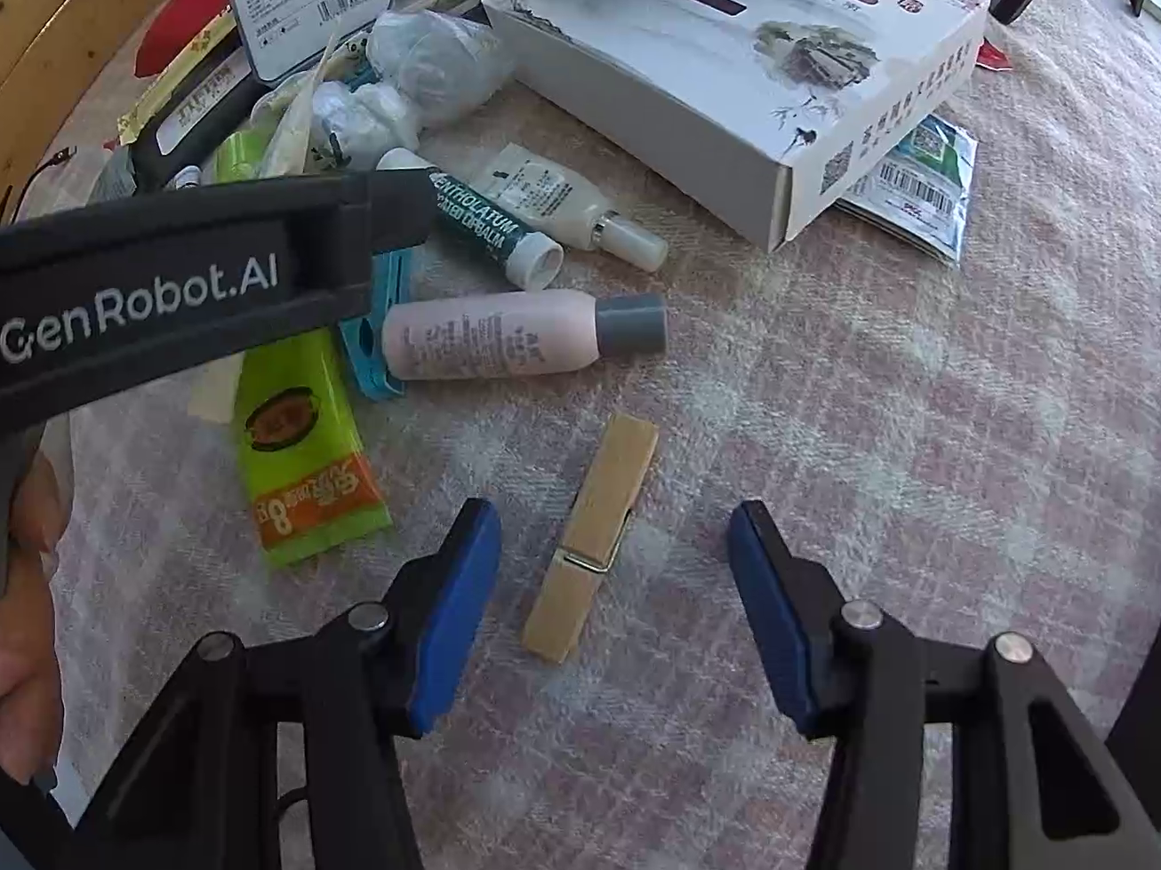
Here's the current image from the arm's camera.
State which way the white box seen at (762, 99) must move sideways for it to be horizontally centred in the photo.
left

Left or right: which way does the pink bottle seen at (549, 331) travel to reach the white box seen at (762, 99) in this shot?
right

Is the pink bottle seen at (549, 331) narrow enough to fit in a gripper that opens to 0.9 cm?
nope

Image-space vertical direction needed to move the white box seen at (762, 99) onto the pink bottle seen at (549, 331): up or down?
down

